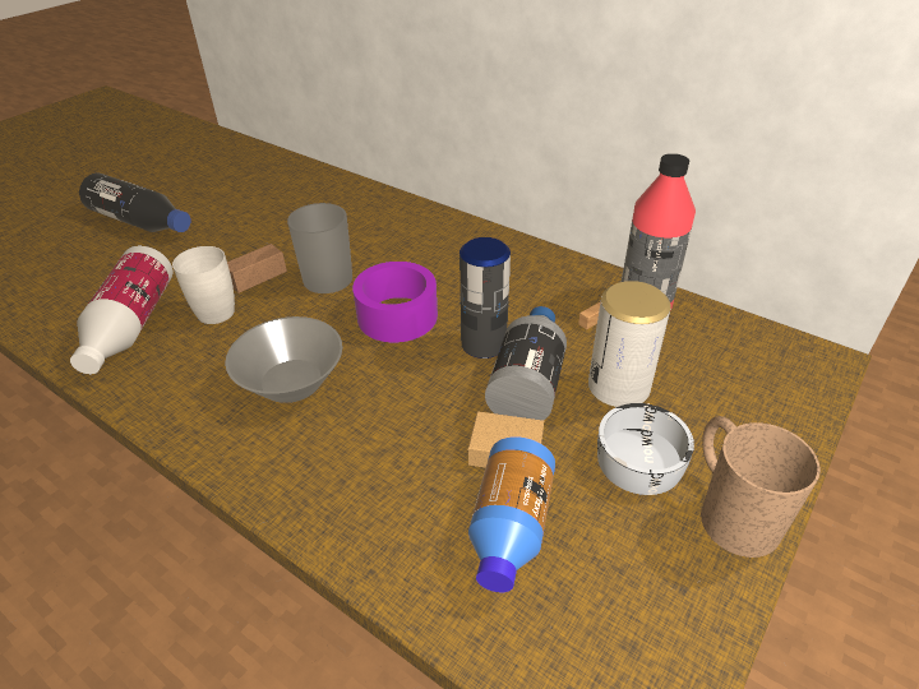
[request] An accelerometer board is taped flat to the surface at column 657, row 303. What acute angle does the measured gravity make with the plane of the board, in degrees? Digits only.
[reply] 89
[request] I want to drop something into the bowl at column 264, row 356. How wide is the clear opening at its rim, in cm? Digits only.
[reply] 11.7
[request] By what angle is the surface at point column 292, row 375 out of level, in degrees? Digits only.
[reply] 0
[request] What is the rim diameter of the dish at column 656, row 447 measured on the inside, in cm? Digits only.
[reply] 7.8
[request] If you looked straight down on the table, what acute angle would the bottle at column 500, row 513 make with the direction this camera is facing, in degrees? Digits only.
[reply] 15
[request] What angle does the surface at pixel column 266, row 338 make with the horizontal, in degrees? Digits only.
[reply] 57
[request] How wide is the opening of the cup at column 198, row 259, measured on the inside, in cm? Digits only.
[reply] 5.7
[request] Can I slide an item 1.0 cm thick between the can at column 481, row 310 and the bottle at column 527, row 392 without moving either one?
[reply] No.
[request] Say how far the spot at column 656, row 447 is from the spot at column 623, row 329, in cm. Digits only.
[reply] 12.3
